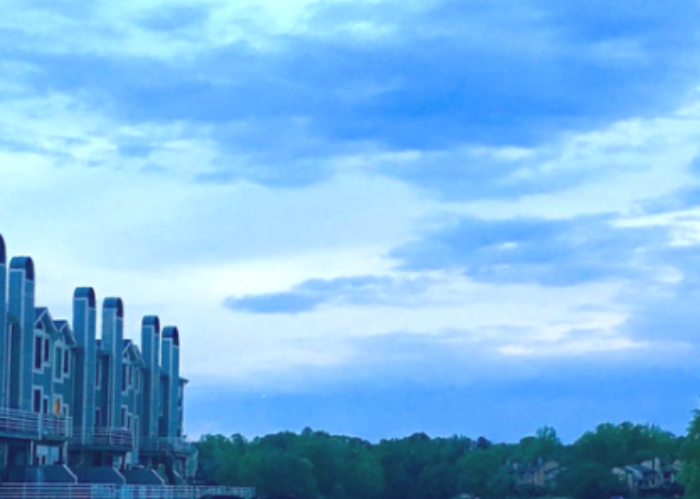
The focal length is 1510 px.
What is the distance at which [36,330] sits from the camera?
7622 cm

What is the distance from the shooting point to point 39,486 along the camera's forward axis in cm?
6203

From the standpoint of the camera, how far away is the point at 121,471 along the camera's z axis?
264 feet

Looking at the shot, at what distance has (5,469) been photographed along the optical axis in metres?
69.7

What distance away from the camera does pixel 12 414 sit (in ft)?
222
